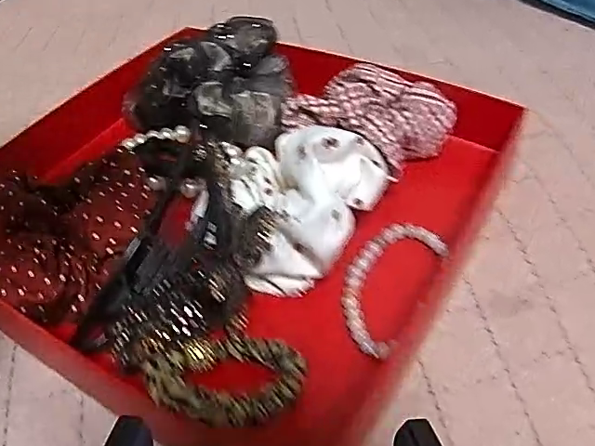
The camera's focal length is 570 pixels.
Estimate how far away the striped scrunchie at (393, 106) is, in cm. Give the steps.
Physical size ~ 6.9 cm
Opposite edges: (324, 89), (443, 146)
Size in the image = sqrt((443 - 324)**2 + (146 - 89)**2) = 132 px
Distance = focal length * physical size / size in the image = 570 * 6.9 / 132 = 29.8 cm
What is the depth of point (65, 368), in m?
0.208
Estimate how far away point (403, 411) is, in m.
0.204
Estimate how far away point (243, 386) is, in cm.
20.9
